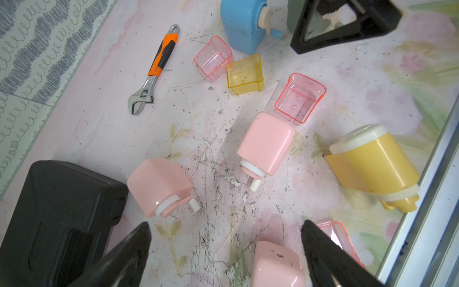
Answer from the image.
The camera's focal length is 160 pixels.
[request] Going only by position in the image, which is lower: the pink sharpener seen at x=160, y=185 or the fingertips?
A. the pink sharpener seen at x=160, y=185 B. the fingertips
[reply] B
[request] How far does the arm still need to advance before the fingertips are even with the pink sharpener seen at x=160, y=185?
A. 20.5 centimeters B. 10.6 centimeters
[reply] B
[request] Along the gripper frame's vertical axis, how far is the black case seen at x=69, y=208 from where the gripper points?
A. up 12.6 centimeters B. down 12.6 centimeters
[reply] B
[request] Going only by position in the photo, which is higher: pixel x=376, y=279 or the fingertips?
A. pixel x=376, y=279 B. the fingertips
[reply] B
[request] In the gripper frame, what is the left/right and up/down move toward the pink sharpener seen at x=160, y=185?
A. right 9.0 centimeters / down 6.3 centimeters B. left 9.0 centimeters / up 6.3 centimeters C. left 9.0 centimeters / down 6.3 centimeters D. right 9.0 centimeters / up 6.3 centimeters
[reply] C
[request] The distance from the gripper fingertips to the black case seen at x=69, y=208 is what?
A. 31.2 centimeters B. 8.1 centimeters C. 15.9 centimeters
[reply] A
